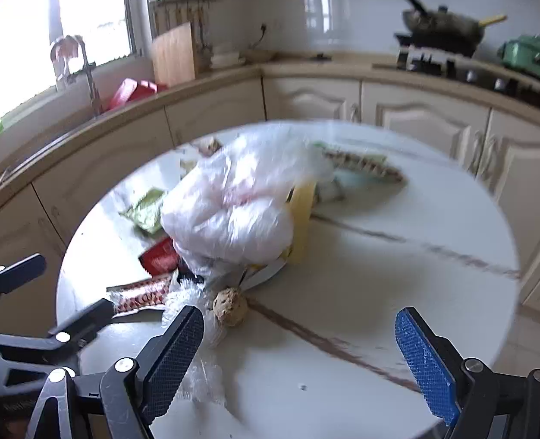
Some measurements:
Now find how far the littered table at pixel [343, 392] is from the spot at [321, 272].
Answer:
92 millimeters
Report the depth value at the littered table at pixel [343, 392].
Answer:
119 millimeters
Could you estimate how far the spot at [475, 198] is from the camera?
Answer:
239 millimeters
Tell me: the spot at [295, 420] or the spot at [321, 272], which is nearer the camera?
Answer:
the spot at [295, 420]
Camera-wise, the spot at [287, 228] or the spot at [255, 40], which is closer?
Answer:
the spot at [287, 228]
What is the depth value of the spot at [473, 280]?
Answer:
157 millimeters
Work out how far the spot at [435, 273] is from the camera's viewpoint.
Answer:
171 millimeters
